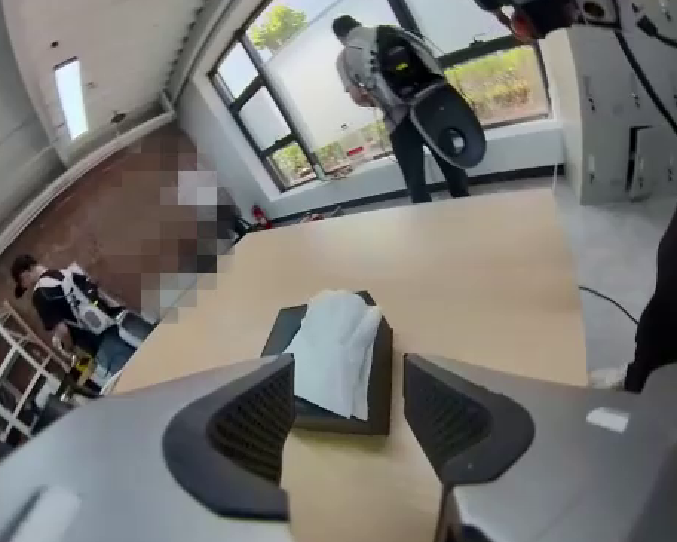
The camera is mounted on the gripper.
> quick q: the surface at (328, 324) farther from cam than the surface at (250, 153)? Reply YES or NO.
NO
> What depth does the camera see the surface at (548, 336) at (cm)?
15.5 cm
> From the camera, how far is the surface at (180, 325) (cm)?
58.9 cm
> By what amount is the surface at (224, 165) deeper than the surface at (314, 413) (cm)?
298.2 cm
